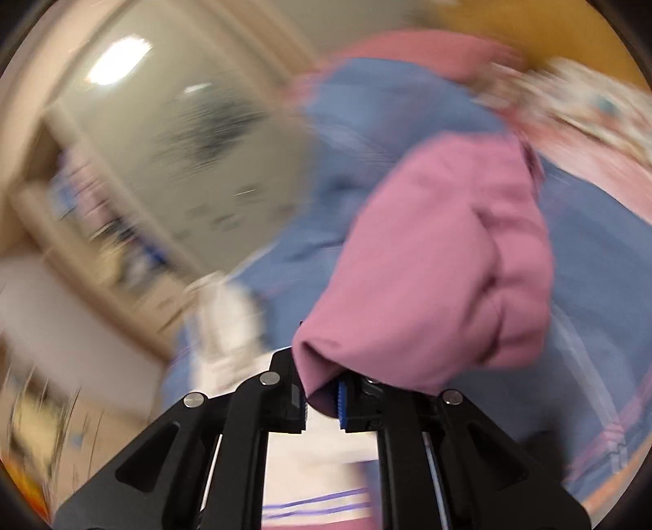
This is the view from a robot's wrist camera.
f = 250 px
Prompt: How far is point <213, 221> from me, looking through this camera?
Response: 1.013m

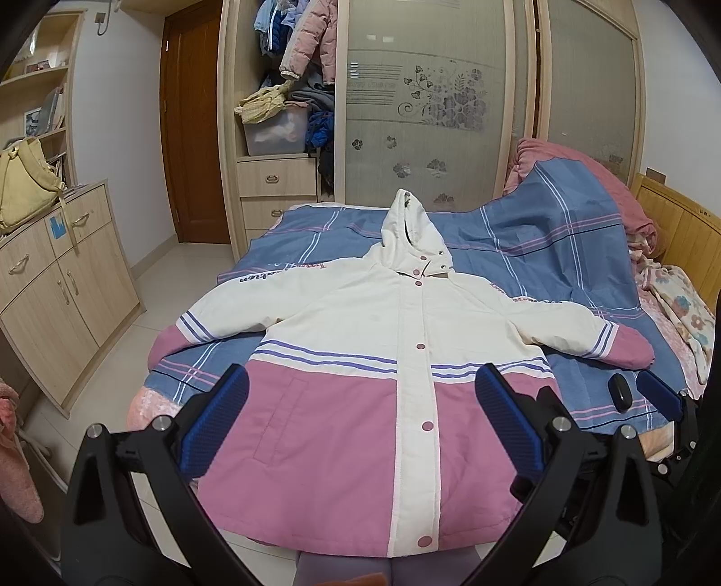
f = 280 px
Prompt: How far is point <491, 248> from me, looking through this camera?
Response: 0.867m

